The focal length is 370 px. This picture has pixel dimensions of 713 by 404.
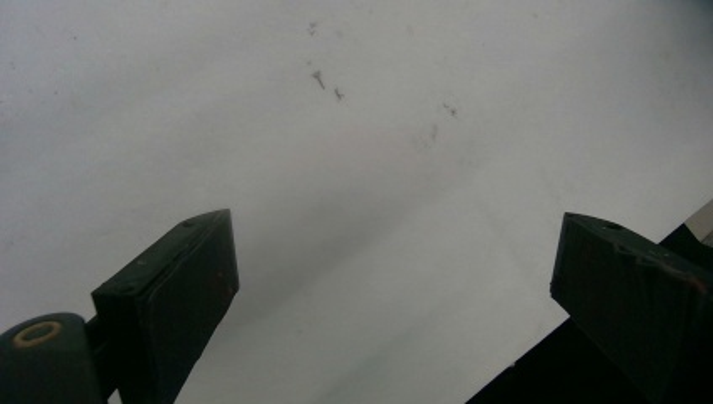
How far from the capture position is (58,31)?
12.1 centimetres

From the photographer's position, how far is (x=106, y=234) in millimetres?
131

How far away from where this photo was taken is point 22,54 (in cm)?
11.9

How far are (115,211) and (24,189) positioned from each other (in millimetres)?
27

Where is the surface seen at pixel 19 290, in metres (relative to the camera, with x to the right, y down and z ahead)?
(-0.115, 0.030, 0.124)

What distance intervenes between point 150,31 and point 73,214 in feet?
0.231

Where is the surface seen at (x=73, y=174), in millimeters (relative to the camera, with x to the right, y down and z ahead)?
(-99, -10, 126)

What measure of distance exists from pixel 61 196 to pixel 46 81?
3.9 cm

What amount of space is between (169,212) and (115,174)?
0.91 inches

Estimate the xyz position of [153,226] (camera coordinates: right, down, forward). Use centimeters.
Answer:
(-7.3, 0.9, 13.1)

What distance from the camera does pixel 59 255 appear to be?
0.417 feet

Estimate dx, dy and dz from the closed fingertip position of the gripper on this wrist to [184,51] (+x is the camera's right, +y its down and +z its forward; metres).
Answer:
(-0.073, -0.062, 0.020)

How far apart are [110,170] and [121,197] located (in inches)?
0.40

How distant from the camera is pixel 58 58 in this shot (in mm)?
121

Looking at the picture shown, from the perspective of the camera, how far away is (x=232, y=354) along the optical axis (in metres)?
0.144

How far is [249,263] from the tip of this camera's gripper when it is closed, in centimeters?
6.4

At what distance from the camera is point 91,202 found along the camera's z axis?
129mm

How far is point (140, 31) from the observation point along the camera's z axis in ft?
0.416

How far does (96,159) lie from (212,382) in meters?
0.095

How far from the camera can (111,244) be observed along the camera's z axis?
5.07 inches
